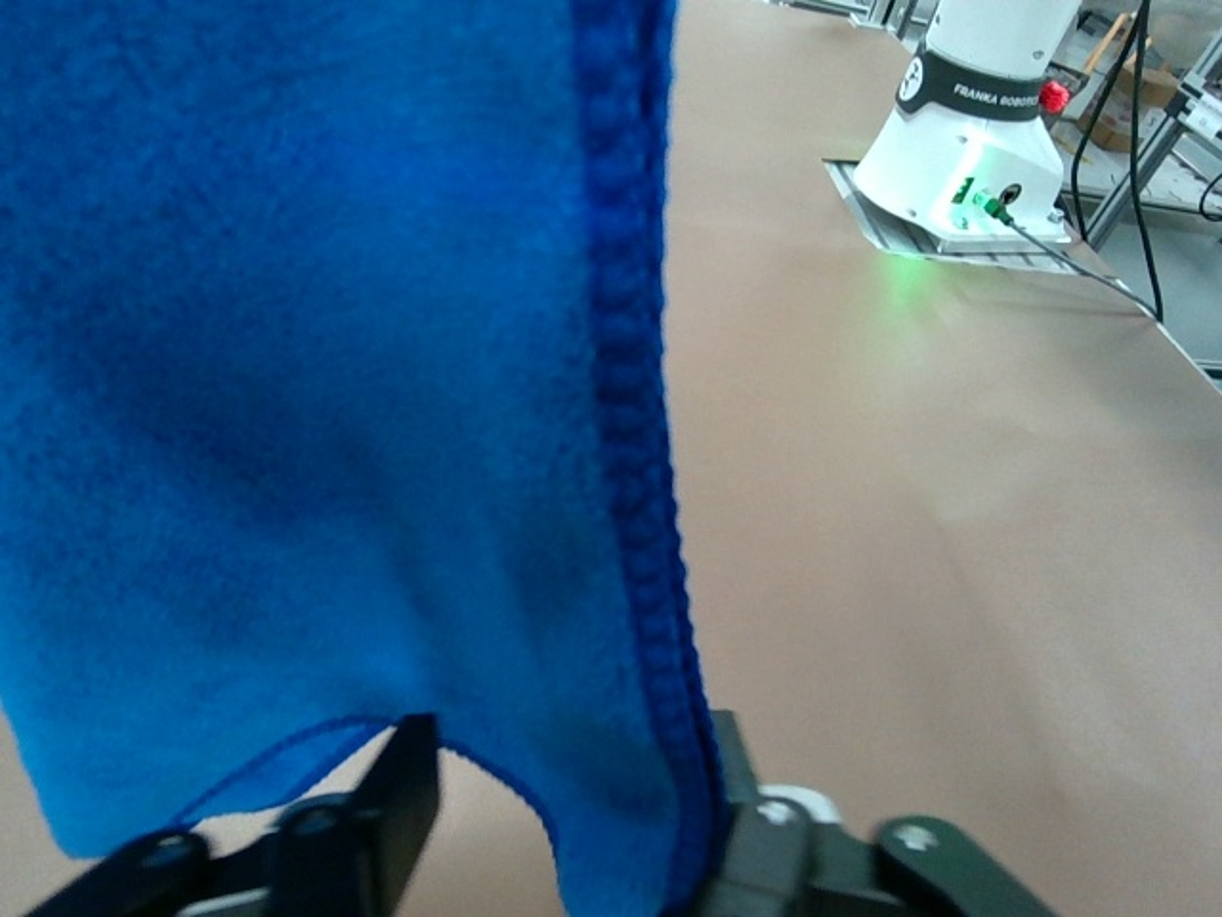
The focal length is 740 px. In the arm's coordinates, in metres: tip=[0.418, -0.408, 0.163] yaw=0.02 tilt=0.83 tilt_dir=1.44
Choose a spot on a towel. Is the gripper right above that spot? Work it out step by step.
Towel: pixel (337, 467)
Where the gripper would land: (570, 746)
Gap right in the picture ≈ -0.045 m
Gap up in the picture ≈ 0.015 m
Picture right, in the arm's axes = (cos(yaw), sin(yaw)) = (cos(0.02), sin(0.02)) = (1.000, 0.020)
Picture up, in the arm's axes = (-sin(yaw), cos(yaw)) = (-0.020, 1.000)
Move = gap right × picture right + gap up × picture up = -0.045 × (1.000, 0.020) + 0.015 × (-0.020, 1.000) = (-0.045, 0.014) m
New position = tip + move = (0.418, -0.408) + (-0.045, 0.014) = (0.373, -0.394) m
Length of the move = √((-0.045)² + 0.014²) = 0.047 m
Lined up (within 0.02 m)? 0.047 ≥ 0.02, so no
